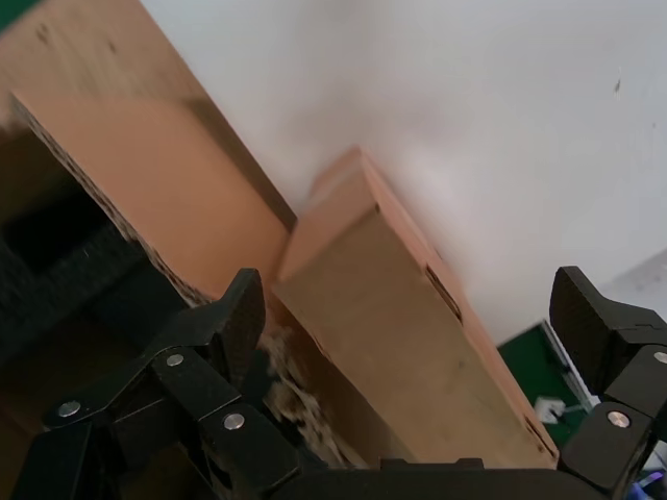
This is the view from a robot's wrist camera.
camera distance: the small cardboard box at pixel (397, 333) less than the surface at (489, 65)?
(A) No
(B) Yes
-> (B) Yes
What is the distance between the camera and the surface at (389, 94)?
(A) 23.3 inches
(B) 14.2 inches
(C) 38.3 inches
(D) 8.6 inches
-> (B) 14.2 inches
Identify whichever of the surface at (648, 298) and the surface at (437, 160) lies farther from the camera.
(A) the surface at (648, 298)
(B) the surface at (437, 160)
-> (A) the surface at (648, 298)
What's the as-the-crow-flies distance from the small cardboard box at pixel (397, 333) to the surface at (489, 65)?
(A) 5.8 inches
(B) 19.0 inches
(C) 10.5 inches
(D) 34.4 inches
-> (C) 10.5 inches
